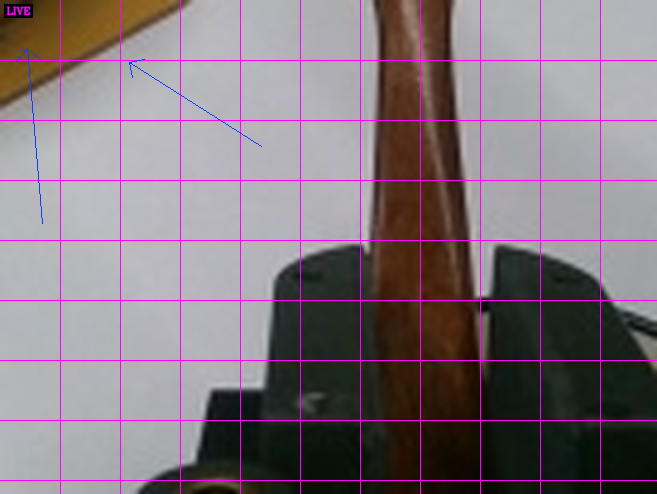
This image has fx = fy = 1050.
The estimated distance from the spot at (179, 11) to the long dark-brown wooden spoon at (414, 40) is 227 mm.
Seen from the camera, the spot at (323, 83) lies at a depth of 333 mm.
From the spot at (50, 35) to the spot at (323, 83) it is 94 mm.
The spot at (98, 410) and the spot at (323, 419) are 209 mm apart.
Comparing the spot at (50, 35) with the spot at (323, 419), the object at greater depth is the spot at (50, 35).
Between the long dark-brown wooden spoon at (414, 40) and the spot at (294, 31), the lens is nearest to the long dark-brown wooden spoon at (414, 40).
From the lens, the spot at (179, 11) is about 356 mm away.
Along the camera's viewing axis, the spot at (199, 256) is 298 mm out.
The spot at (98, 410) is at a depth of 272 mm.
